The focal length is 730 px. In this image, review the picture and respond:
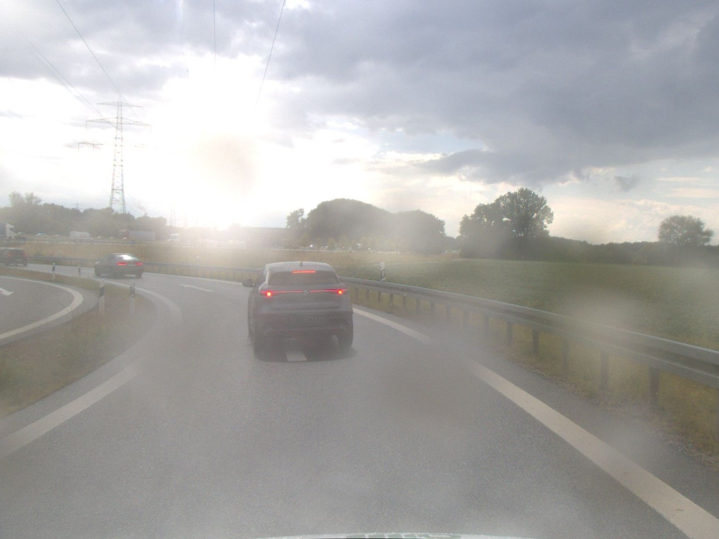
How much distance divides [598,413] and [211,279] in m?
38.3

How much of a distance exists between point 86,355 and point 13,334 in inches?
148

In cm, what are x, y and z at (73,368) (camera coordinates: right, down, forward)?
(-438, 145, 1118)

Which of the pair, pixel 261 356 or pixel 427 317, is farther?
pixel 427 317

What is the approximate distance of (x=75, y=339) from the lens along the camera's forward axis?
14.3 m

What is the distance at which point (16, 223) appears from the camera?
5529cm

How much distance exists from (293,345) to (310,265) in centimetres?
128

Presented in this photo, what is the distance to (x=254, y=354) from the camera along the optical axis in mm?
11659

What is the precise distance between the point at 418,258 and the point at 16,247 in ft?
141

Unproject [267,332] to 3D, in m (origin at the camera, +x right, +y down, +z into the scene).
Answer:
(-1.48, 0.96, 11.69)

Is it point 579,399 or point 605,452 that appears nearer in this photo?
point 605,452

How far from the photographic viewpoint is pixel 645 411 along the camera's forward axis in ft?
24.1

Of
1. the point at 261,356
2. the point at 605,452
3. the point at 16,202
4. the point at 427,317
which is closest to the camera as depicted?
the point at 605,452

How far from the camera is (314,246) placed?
1169 centimetres

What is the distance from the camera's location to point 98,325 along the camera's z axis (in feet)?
56.1

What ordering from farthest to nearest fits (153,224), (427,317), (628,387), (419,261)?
(419,261) > (153,224) > (427,317) > (628,387)

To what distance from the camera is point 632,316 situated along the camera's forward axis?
30.1m

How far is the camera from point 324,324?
11.9 meters

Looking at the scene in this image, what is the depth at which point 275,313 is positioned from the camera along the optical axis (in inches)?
462

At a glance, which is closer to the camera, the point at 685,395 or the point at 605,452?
the point at 605,452

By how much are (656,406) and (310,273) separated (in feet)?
19.7

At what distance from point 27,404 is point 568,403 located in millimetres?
6196

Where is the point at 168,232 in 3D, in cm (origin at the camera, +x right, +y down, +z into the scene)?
(-539, -99, 2051)
